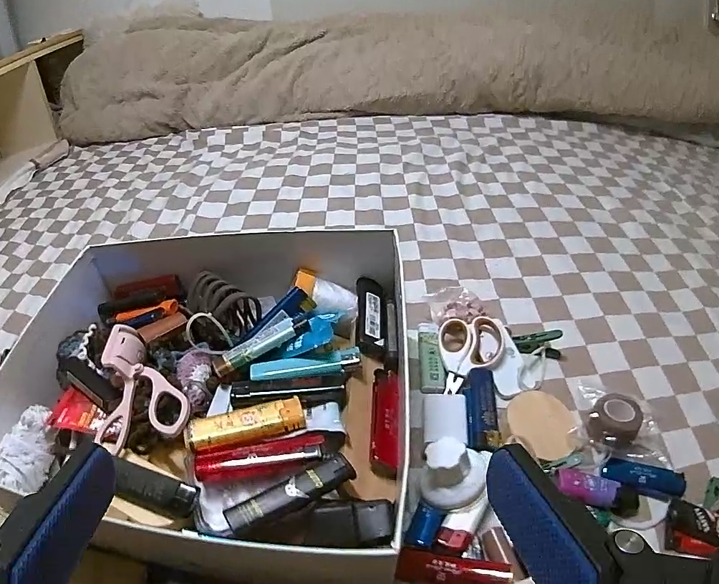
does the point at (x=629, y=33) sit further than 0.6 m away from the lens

yes

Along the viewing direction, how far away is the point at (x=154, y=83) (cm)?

88.9 cm

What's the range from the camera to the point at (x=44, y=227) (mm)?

639 mm

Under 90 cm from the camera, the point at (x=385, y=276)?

yes

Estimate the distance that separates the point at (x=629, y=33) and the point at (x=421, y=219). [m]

0.906 m

